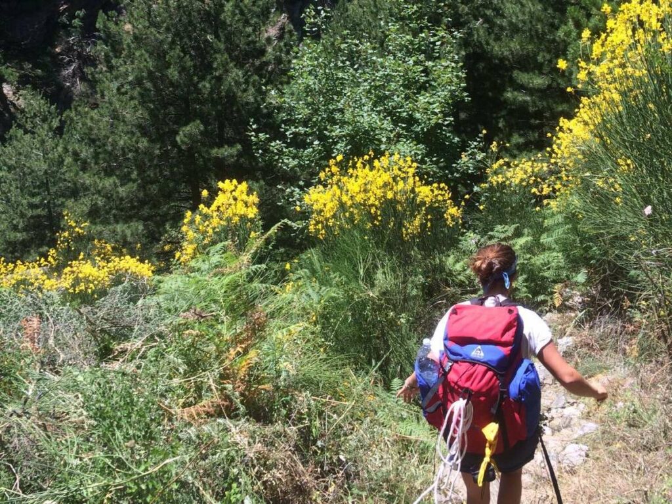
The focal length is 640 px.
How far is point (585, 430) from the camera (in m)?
4.199
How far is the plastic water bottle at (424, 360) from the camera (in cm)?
268.8
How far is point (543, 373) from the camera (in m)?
5.250
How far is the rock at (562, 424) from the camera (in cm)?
443.4
